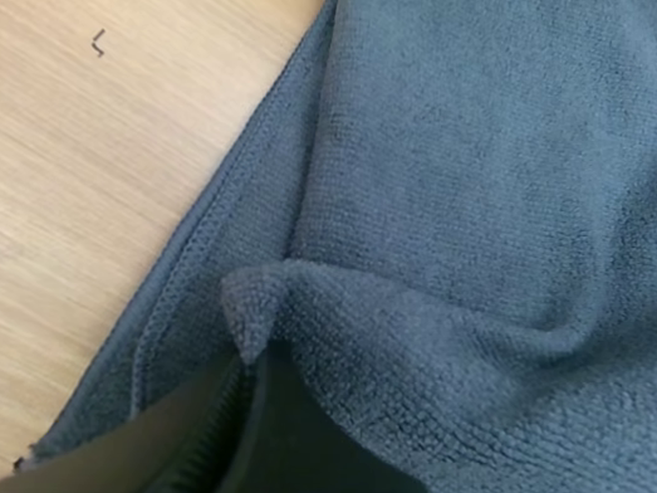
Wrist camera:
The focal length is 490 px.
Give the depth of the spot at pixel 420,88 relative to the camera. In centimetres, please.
17.0
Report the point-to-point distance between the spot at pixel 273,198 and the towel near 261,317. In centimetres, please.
4.3
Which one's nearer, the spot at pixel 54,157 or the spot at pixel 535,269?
spot at pixel 54,157
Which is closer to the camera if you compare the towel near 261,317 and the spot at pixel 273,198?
towel near 261,317
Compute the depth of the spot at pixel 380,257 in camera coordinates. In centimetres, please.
14.8
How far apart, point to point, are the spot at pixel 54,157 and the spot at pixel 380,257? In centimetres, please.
9.7
